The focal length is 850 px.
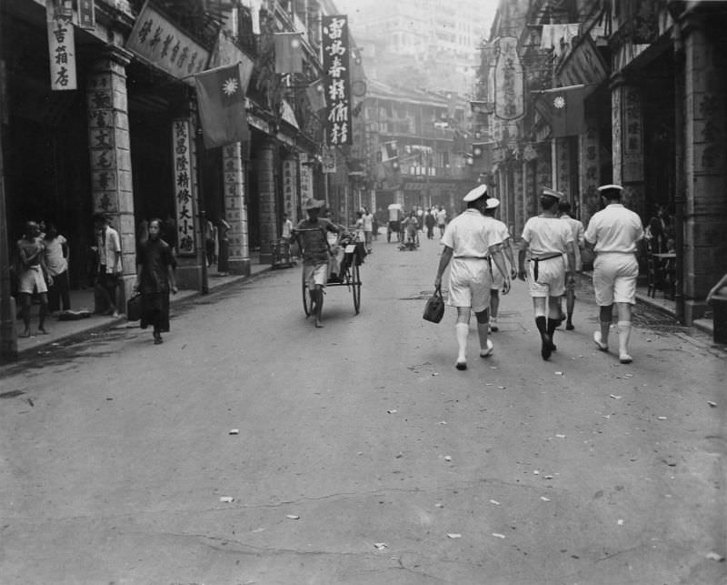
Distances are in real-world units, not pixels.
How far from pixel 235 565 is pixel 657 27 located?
12.0 m

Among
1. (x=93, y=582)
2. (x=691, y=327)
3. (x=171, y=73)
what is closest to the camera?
(x=93, y=582)

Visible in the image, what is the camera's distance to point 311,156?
40.7 m

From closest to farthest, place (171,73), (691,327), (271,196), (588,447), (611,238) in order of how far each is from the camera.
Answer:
1. (588,447)
2. (611,238)
3. (691,327)
4. (171,73)
5. (271,196)

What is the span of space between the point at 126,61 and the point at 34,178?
4.86 meters

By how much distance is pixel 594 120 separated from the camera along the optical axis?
21.2m

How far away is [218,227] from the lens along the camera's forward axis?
27.1 m

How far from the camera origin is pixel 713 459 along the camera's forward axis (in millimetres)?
5582

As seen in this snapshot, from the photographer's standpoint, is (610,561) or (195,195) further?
(195,195)

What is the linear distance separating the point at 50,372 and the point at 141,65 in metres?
9.23

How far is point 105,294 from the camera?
14695 millimetres

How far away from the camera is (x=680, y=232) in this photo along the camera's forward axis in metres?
12.0

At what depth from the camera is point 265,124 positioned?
28453 mm

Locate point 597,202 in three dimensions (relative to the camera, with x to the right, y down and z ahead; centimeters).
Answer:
(573, -220, 2080)

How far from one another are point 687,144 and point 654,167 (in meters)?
9.87

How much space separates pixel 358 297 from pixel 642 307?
470 cm

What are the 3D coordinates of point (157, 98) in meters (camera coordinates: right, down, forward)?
(-4.98, -4.69, 20.56)

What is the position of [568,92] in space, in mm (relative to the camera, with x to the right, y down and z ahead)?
(4819, -4702, 19969)

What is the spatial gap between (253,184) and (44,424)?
28356mm

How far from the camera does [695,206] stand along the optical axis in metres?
11.6

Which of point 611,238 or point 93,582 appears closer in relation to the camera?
point 93,582

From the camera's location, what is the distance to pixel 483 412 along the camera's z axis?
6961 mm

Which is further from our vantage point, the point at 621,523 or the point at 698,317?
the point at 698,317
